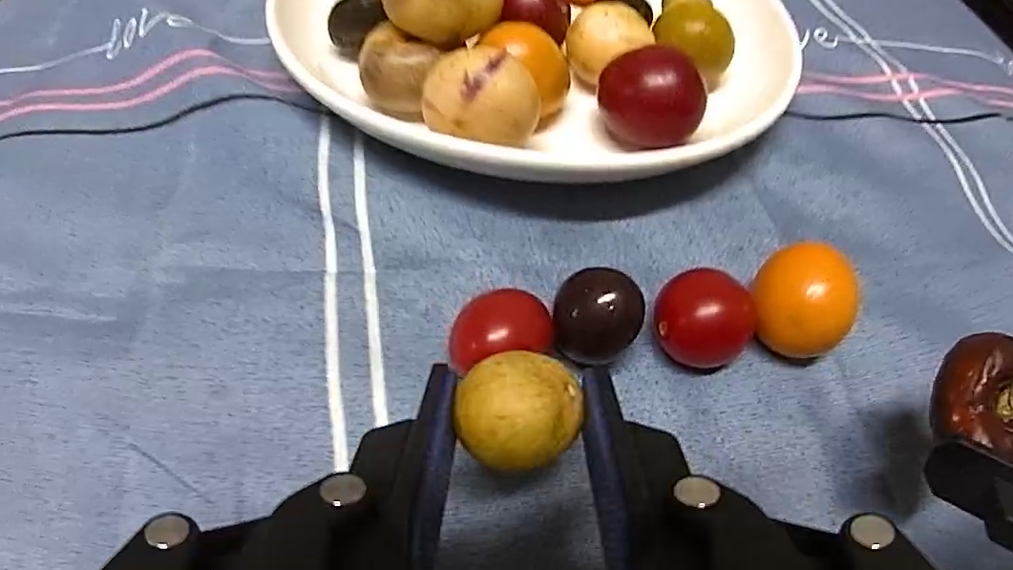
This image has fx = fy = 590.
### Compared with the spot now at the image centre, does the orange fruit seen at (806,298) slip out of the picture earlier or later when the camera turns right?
later

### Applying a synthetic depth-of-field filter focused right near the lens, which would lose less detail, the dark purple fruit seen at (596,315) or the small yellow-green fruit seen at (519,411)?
the small yellow-green fruit

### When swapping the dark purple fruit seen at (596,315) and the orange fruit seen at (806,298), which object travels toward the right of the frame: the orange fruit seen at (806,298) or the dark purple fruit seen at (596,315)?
the dark purple fruit

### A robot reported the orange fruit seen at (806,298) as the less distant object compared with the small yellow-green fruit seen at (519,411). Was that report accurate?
no

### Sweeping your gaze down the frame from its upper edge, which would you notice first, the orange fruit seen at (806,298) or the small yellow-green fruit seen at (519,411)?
the orange fruit

